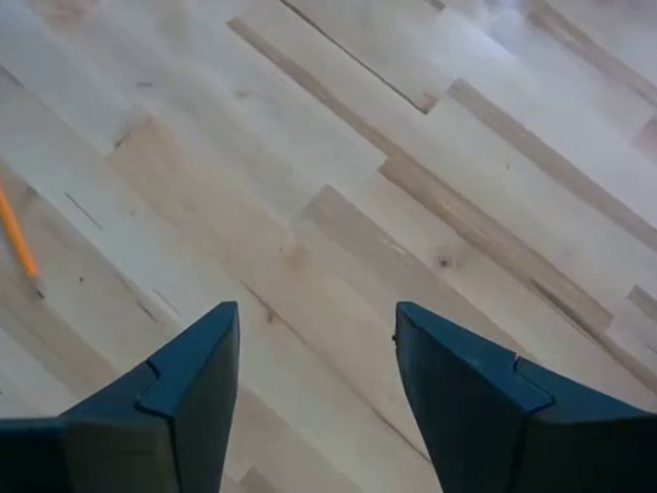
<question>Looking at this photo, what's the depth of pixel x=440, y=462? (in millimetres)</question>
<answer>around 88 mm</answer>
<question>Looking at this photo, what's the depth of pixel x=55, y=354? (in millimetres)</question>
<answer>around 255 mm</answer>
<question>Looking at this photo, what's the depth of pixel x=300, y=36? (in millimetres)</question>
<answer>around 327 mm</answer>
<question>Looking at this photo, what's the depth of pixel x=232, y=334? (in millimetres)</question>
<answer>around 87 mm</answer>
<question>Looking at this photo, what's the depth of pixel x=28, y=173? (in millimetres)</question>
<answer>around 275 mm</answer>
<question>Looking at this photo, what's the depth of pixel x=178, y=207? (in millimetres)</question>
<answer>around 286 mm</answer>
